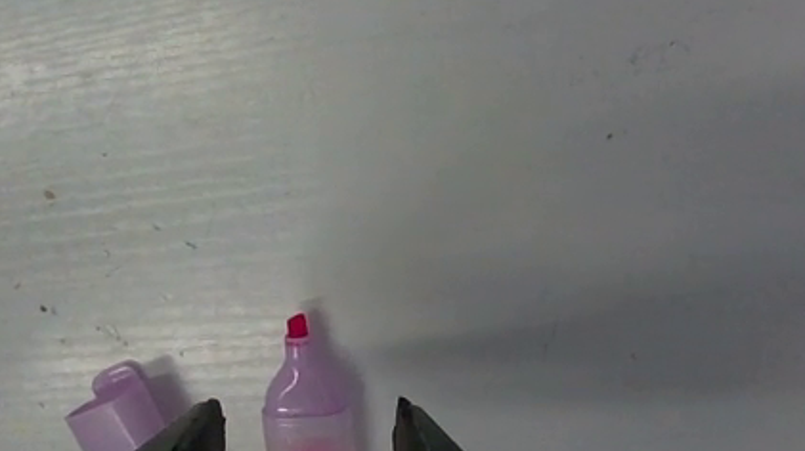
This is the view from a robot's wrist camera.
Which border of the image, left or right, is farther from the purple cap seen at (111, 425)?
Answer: right
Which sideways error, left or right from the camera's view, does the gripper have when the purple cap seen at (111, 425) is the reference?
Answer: right
